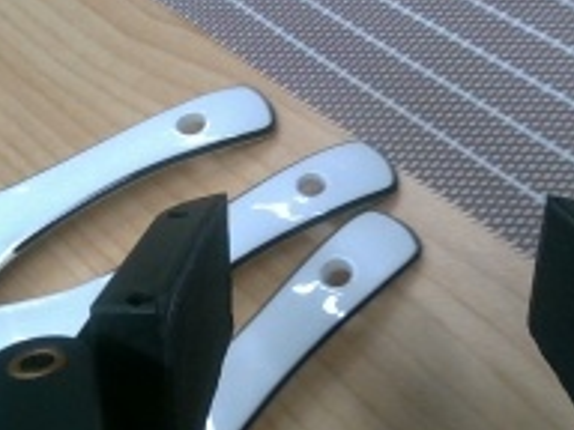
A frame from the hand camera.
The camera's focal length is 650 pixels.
Question: How far does the camera sit from point (201, 22)?
Answer: Around 188 mm.

Question: Tell me whether point (249, 189) is closer to the camera than point (94, 138). (yes/no)
Answer: Yes.

Question: Please give distance of point (485, 332) from point (37, 267).
Answer: Around 107 mm.

